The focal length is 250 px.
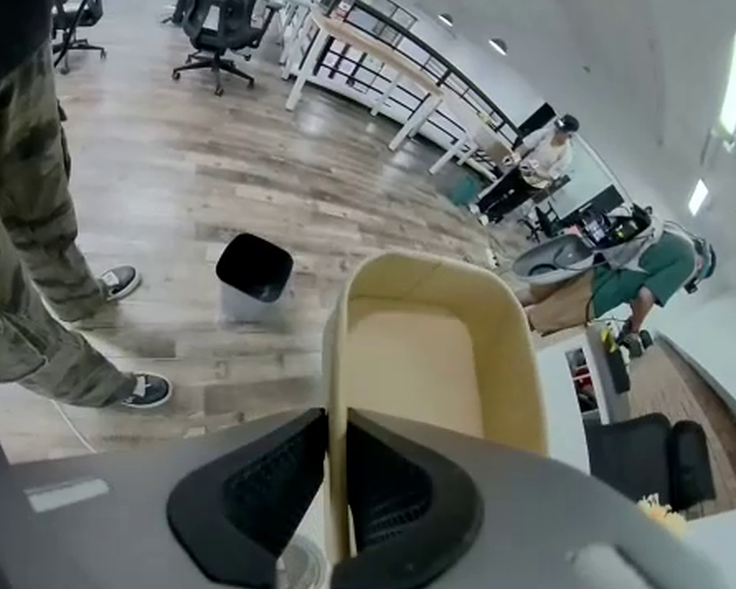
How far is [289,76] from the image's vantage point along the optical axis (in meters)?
1.99

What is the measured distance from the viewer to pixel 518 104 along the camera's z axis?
4.78 metres

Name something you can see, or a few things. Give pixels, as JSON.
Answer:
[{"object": "container", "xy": [436, 348]}]

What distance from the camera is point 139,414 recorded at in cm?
55.7

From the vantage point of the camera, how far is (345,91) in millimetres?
2317

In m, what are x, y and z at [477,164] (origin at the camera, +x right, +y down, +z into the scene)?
(1.951, -2.215, 3.924)

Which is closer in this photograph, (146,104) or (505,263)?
(146,104)

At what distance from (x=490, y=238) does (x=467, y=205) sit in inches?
19.08

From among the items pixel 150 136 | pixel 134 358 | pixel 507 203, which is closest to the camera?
pixel 134 358

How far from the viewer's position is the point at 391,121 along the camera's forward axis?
286.3 centimetres

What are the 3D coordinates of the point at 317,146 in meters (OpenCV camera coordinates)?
(-0.353, -1.126, 1.678)

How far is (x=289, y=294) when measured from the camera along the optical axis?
3.511 ft

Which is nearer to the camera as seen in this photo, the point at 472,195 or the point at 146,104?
the point at 146,104

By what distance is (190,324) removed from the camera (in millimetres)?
771

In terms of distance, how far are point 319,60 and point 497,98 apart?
4.90m

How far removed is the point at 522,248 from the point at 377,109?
9.504 feet

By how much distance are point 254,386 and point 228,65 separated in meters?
2.31

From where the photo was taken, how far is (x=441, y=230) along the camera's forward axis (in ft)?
7.15
